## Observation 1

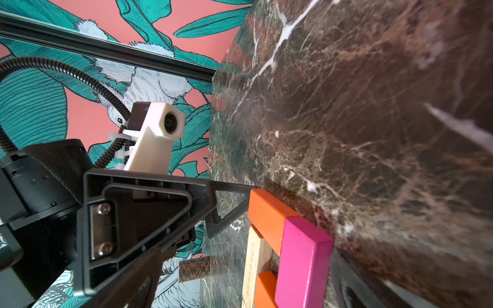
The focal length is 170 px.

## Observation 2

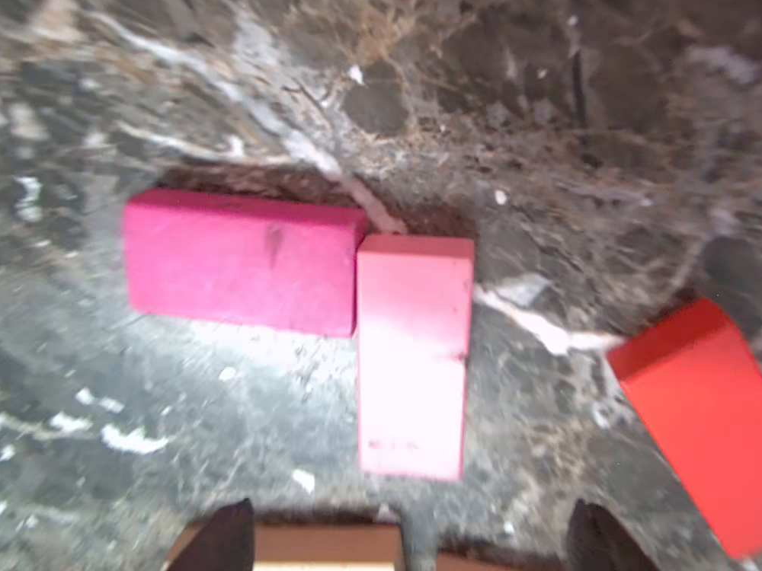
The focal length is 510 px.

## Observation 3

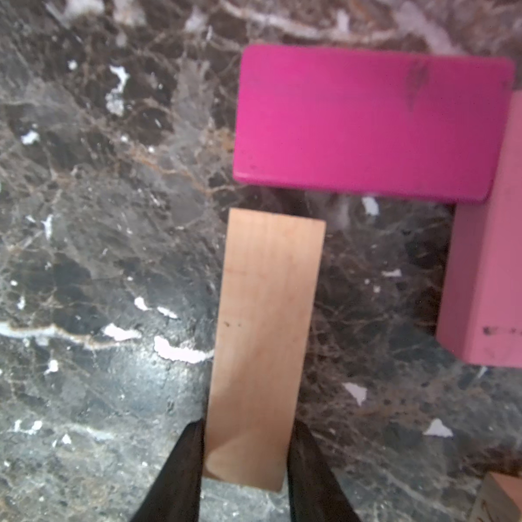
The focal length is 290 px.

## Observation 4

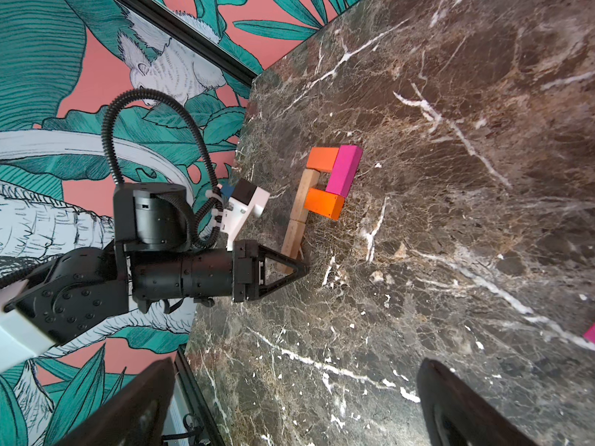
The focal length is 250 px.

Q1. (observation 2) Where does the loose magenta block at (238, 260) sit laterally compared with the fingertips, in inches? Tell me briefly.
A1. Just about 1.7 inches to the left.

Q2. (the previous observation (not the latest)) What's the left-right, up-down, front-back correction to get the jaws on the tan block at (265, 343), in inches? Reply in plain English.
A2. To get to the tan block at (265, 343): 0.2 inches to the right, 1.4 inches up and 0.0 inches back.

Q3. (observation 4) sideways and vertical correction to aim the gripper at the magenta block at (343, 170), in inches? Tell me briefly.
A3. 2.4 inches to the right and 0.3 inches up, roughly.

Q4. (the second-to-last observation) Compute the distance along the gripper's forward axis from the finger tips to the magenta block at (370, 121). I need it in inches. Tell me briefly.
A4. The magenta block at (370, 121): 0.5 inches.

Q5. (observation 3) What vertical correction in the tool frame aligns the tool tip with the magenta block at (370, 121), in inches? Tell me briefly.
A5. Around 3.4 inches up, I think.

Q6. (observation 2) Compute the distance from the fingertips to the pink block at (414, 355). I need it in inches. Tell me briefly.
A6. 1.7 inches from the fingertips.

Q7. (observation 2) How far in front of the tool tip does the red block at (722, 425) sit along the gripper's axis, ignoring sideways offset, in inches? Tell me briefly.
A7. The red block at (722, 425): 1.3 inches.

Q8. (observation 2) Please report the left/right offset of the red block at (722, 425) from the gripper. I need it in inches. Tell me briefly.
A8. Looks like 3.1 inches to the right.

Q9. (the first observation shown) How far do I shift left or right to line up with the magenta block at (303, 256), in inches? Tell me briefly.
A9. About 1.3 inches to the right, I think.

